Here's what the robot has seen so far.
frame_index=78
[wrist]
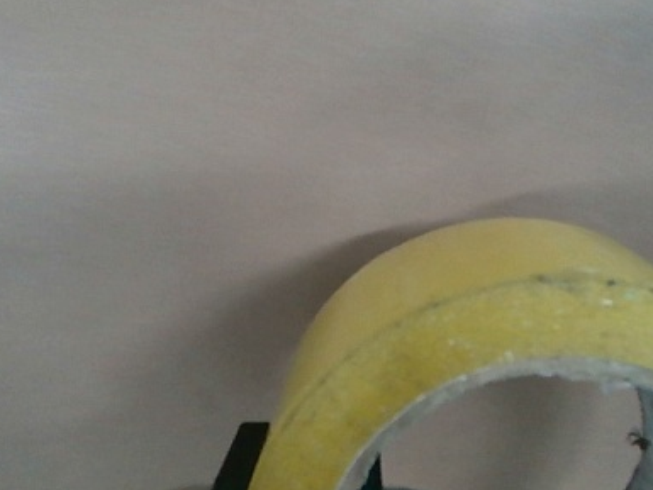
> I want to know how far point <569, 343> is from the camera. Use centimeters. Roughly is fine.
11
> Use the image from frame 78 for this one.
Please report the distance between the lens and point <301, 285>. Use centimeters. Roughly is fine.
19
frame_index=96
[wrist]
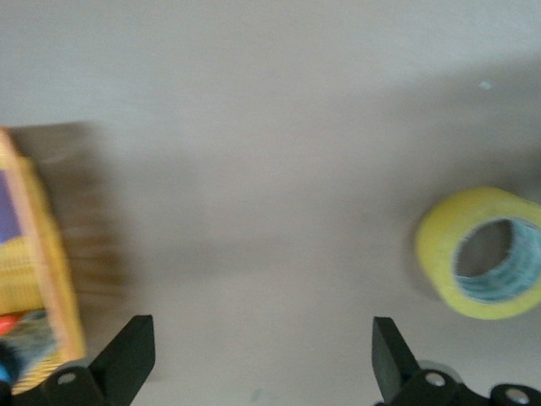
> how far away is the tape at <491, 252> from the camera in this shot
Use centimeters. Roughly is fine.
35
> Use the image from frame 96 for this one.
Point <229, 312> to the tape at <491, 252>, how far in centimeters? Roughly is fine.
27
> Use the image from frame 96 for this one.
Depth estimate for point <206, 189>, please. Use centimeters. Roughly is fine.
36
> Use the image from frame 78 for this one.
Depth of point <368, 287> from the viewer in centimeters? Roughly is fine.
14
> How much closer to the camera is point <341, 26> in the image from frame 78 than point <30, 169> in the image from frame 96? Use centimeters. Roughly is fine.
16
